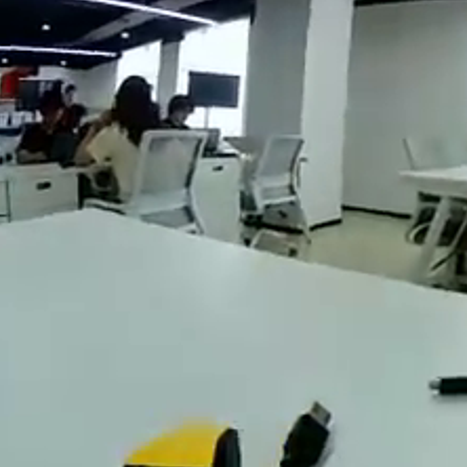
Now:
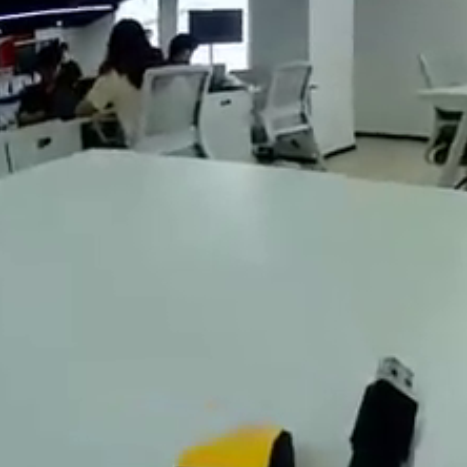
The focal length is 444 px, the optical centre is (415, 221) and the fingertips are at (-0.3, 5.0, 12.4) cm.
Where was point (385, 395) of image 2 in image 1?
[306, 424]
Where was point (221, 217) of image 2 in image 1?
[193, 285]
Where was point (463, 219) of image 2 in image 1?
[396, 308]
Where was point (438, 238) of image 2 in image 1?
[374, 323]
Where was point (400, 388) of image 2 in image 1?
[319, 421]
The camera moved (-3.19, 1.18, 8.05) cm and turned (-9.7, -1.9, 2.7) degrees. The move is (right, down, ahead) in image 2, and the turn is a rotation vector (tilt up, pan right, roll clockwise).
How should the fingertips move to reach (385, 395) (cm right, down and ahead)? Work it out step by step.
Match in image 1: (306, 424)
Lens distortion: too large to triangulate
Estimated depth ≈ 12.2 cm
Right of the camera ≈ -0.9 cm
Down from the camera ≈ 5.0 cm
Offset = (right, down, depth) - fingertips = (-0.9, 5.0, 12.2) - (-0.3, 5.0, 12.4) = (-0.6, 0.0, -0.2) cm
Would closing now pinch that exact spot? yes
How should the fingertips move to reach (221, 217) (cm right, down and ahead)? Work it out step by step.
Match in image 1: (193, 285)
Lens distortion: too large to triangulate
Estimated depth ≈ 31.6 cm
Right of the camera ≈ -14.8 cm
Down from the camera ≈ -0.3 cm
Offset = (right, down, depth) - fingertips = (-14.8, -0.3, 31.6) - (-0.3, 5.0, 12.4) = (-14.5, -5.3, 19.2) cm
Would closing now pinch that exact spot? no
